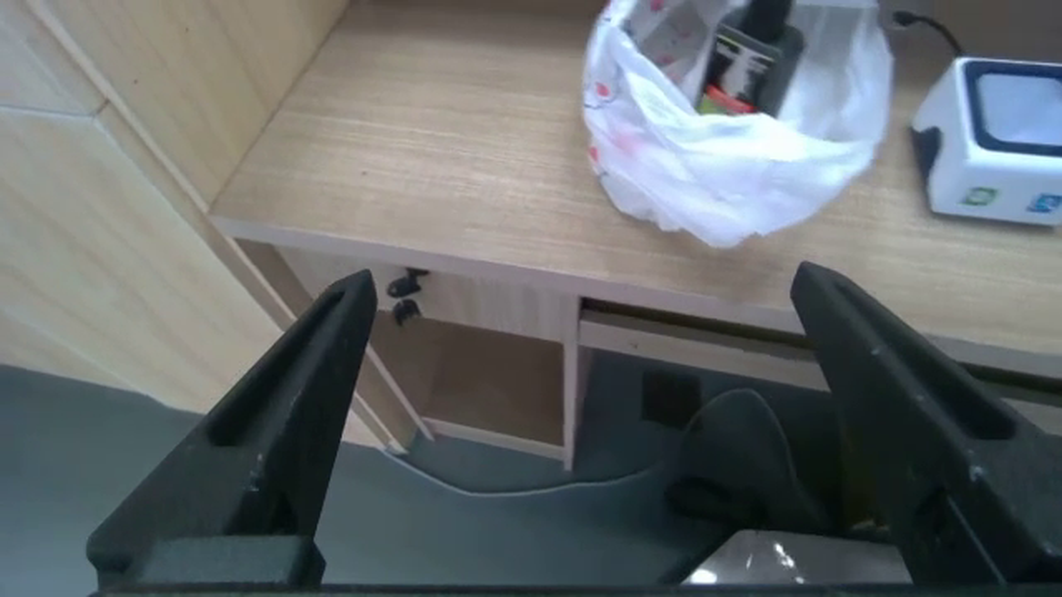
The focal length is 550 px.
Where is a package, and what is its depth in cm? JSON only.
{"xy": [724, 176], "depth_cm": 31.7}
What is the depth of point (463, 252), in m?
0.43
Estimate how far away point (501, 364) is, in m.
1.02
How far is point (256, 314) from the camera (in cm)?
59.3
